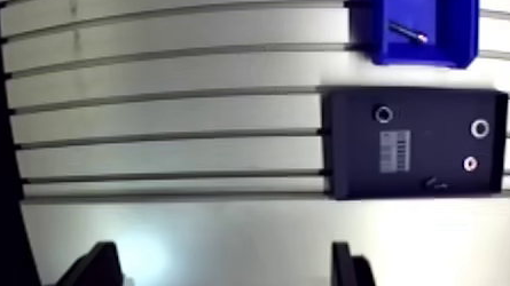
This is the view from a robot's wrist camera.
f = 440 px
In the real world, how wide is the white barcode label? (in centimeters) Reply in plain English.

Maybe 3.6 centimeters.

Estimate the camera's range to the white barcode label. (in centimeters) Reply in plain English.

It's roughly 50.6 centimeters from the lens.

Find the distance between the blue bin and the camera. (in centimeters) Reply in plain English.

The depth is 45.3 centimeters.

I need the actual distance from the white barcode label near (395, 140) to the blue bin near (424, 4), not the on-screen one. (in centimeters) Reply in plain English.

My estimate is 16.6 centimeters.

